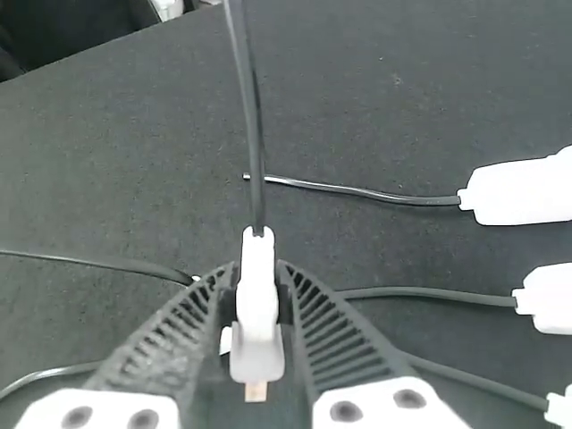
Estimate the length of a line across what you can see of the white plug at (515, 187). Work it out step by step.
Physical span ~ 3.2 cm
Edges: (514, 161), (518, 224)
Apparent span = sqrt((518 - 514)**2 + (224 - 161)**2) = 63 px
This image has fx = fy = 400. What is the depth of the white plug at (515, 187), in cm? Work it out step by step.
Distance = focal length * physical span / apparent span = 400 * 3.2 / 63 = 20.3 cm
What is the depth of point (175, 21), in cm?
36.4
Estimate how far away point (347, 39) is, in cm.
30.3
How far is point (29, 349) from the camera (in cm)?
24.5
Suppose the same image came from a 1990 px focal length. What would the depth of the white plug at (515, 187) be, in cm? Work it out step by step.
Distance = focal length * physical span / apparent span = 1990 * 3.2 / 63 = 101.1 cm
